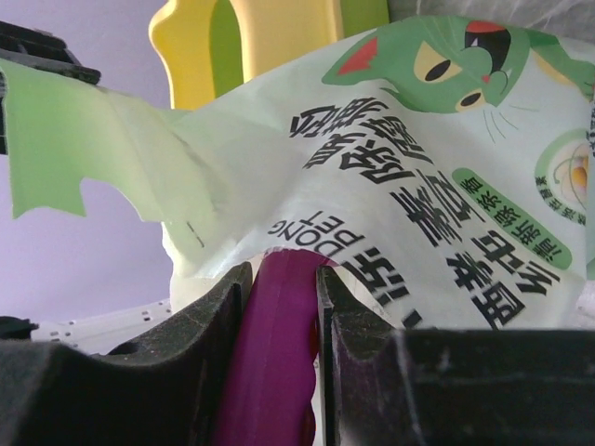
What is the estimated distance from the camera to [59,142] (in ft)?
0.524

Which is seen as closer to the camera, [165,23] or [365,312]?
[365,312]

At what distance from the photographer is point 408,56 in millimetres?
195

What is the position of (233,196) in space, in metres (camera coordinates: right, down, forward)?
(-0.027, -0.011, 0.174)

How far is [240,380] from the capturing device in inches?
3.80

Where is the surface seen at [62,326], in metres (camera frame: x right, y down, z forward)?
(-0.288, 0.127, 0.495)

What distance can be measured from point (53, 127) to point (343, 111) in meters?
0.120

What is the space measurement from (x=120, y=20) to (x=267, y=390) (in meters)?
0.744

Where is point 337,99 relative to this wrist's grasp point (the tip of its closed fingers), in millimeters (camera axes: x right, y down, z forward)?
(23, -74, 35)

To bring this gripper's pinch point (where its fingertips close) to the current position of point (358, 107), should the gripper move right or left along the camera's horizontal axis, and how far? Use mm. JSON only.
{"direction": "right", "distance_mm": 31}

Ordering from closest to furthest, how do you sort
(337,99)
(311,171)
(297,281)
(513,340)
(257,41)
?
(513,340), (297,281), (311,171), (337,99), (257,41)

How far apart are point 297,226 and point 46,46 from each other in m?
0.193

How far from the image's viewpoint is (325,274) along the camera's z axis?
0.128 m

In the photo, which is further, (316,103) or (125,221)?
(125,221)

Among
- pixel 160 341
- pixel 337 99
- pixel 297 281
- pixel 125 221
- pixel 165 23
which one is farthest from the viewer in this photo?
pixel 125 221

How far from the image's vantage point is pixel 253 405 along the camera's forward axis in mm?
92

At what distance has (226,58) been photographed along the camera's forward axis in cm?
48.3

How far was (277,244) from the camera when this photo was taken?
0.137 metres

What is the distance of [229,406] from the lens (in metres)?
0.091

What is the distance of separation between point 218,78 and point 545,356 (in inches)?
19.83

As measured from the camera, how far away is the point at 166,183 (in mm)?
172

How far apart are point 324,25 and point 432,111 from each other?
0.399 feet

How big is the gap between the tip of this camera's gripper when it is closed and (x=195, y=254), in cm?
3.9

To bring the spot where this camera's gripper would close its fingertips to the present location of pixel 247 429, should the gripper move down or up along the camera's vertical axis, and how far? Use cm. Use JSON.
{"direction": "down", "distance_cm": 2.8}

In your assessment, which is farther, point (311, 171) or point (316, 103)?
point (316, 103)

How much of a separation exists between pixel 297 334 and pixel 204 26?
43.8cm

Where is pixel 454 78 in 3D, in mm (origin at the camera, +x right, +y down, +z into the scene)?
(75, -69, 190)
